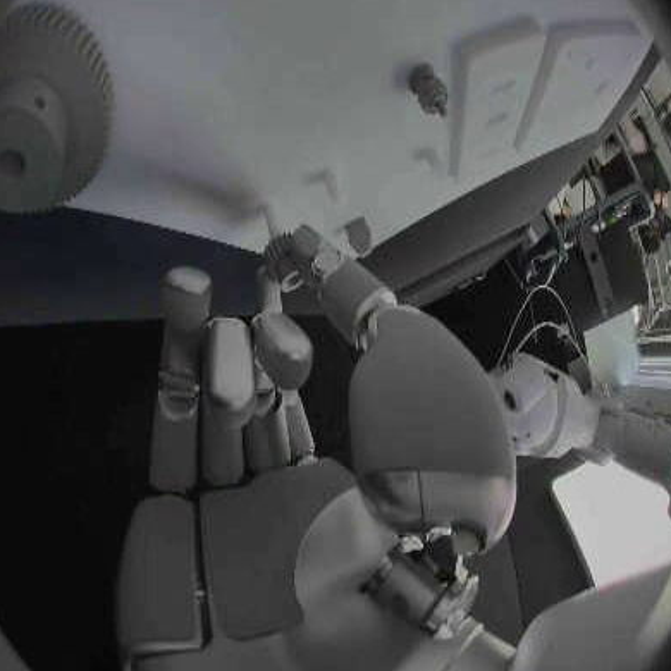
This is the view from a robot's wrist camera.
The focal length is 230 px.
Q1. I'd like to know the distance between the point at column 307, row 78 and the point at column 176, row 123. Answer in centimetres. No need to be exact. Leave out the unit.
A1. 5

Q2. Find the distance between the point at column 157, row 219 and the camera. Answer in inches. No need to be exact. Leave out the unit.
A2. 4

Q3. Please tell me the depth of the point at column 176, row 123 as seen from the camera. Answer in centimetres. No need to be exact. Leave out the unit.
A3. 6

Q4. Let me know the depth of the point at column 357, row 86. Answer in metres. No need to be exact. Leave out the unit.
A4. 0.08

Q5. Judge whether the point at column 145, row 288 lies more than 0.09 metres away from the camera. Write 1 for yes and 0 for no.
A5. 1

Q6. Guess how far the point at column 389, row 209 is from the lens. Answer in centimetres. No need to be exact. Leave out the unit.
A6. 19

